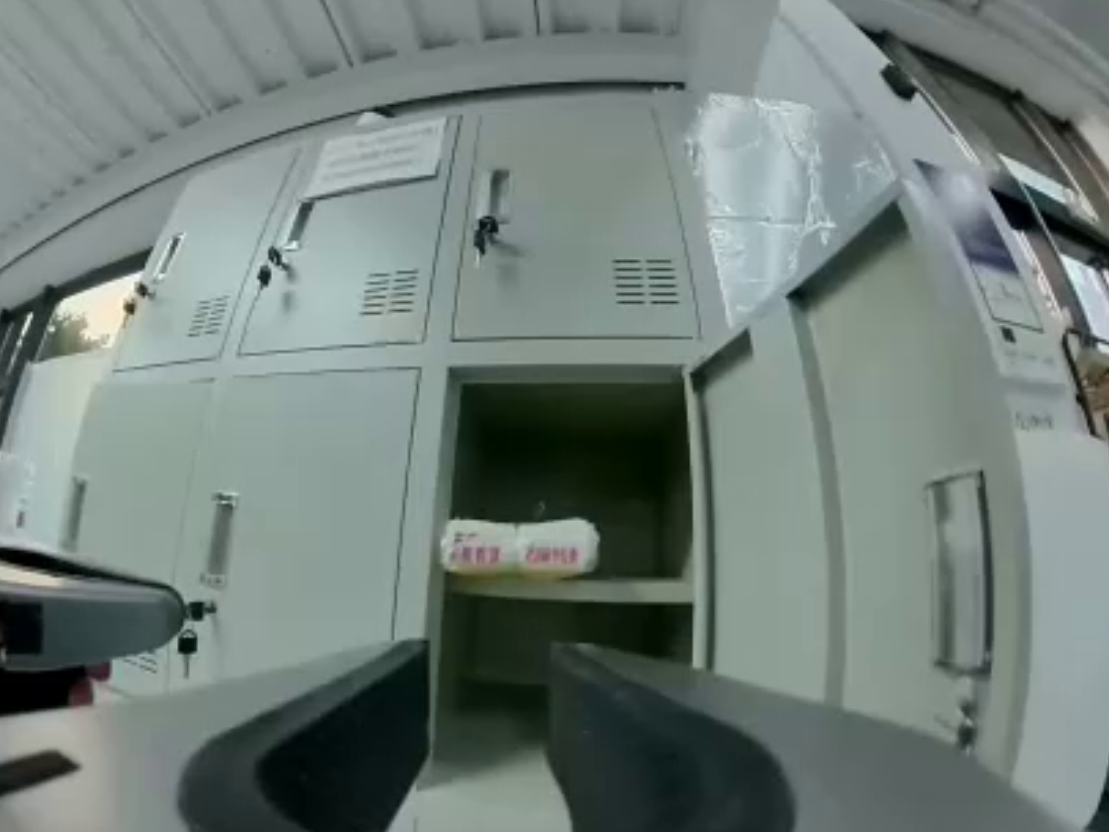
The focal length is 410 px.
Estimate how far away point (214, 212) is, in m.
0.584
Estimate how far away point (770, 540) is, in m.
0.256
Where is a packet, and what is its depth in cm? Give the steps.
Position in the image: (532, 546)
Opposite edges: (442, 547), (598, 547)
Span in pixels = 598 - 442 = 156 px
True span: about 13.6 cm
Distance from the camera = focal length * true span / span in pixels = 410 * 13.6 / 156 = 35.7 cm
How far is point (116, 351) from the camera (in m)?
0.525
